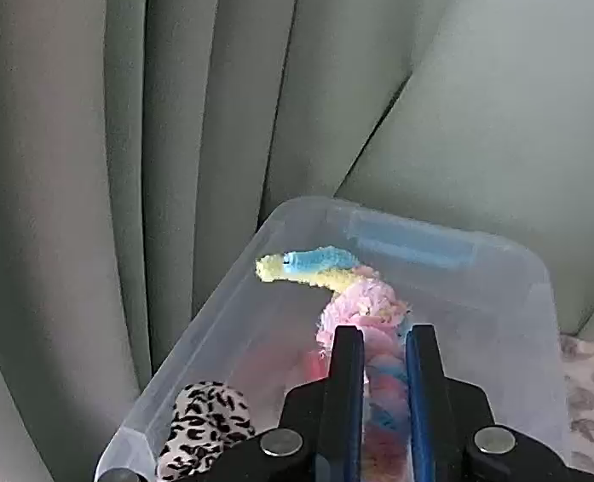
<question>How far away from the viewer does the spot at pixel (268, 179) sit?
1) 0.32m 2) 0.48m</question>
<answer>2</answer>
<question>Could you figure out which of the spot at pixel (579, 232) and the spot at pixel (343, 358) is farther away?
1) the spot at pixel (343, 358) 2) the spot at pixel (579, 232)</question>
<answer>2</answer>
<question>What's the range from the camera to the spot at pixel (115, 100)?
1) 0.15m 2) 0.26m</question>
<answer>2</answer>
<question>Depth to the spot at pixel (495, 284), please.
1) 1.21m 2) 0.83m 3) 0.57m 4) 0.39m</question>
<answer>4</answer>
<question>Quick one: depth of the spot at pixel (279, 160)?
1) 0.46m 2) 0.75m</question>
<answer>1</answer>
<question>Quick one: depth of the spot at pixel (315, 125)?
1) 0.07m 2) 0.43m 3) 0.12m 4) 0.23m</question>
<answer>2</answer>
